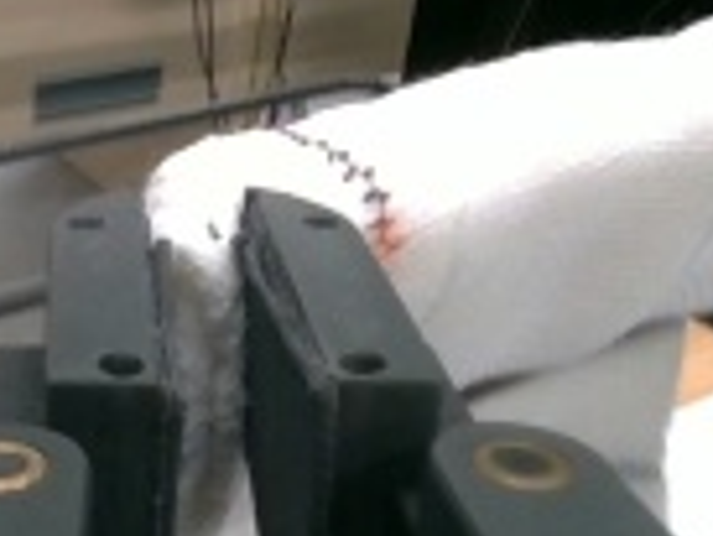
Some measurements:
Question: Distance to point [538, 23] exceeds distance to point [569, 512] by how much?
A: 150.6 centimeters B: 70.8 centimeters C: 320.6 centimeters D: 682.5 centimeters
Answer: A

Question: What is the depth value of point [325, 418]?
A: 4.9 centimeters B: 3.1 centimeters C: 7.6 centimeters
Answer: C

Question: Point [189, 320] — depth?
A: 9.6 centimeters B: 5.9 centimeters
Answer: A

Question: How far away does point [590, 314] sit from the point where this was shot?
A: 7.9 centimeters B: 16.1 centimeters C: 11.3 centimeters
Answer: B

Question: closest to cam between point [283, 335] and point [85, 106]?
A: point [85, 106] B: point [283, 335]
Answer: B

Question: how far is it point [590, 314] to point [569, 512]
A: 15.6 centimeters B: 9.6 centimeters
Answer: B

